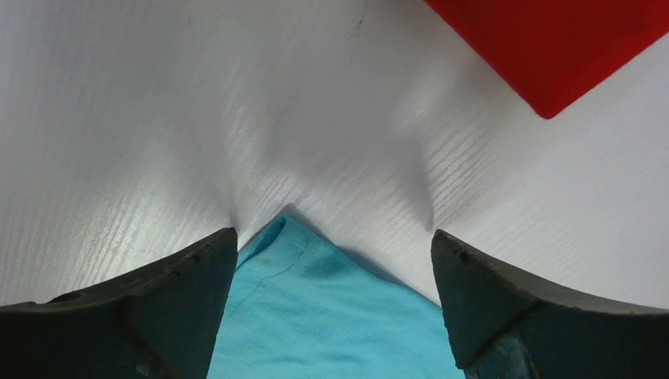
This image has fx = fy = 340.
(1) Report the depth difference of the surface at 435,199 with respect to the surface at 92,315. Report lengths in mm. Leave out the unit.
Solution: 83
(2) please estimate depth for the surface at 543,292
Report lengths in mm. Leave out the unit.
Solution: 78
(3) The surface at 102,259 closer than the surface at 87,296?
Solution: no
(4) Estimate the camera's range to the surface at 426,302. Report lengths in mm. Leave out the unit.
Solution: 181
(5) How far are the surface at 102,259 and the surface at 375,144 from each other? Report lengths in mm. Leave out the unit.
Solution: 142
(6) How far are the surface at 543,292 and the surface at 426,302 from each other? Report lengths in mm. Leave out the unit.
Solution: 108
